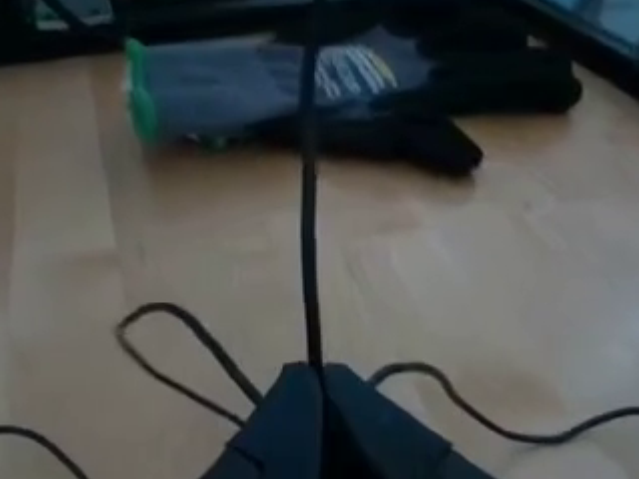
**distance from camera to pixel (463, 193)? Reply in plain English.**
Relative to the camera, pixel (463, 193) sits at a depth of 308 millimetres.

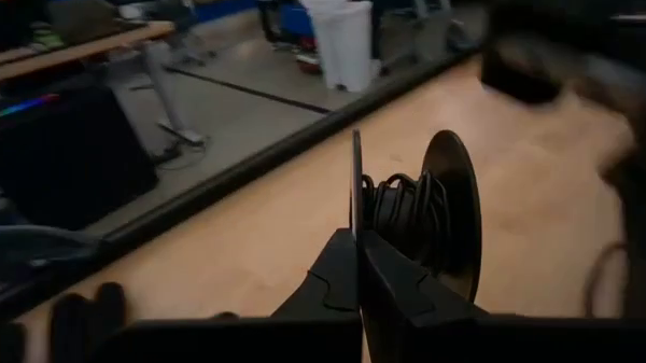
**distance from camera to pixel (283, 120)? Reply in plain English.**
Relative to the camera, pixel (283, 120) sits at a depth of 2435 millimetres.

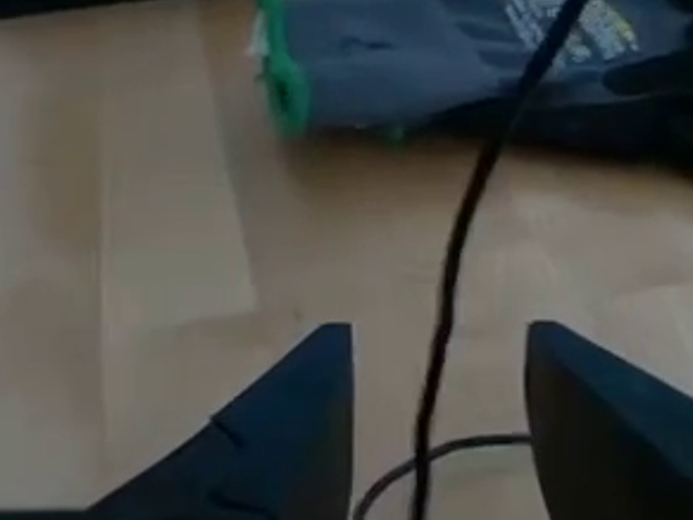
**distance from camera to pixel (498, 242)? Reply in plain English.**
Relative to the camera, pixel (498, 242) sits at a depth of 235 millimetres.

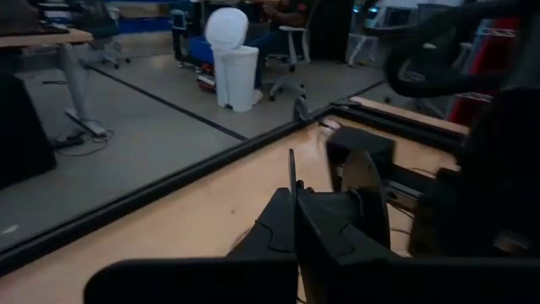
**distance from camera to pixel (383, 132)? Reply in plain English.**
Relative to the camera, pixel (383, 132) sits at a depth of 596 millimetres.

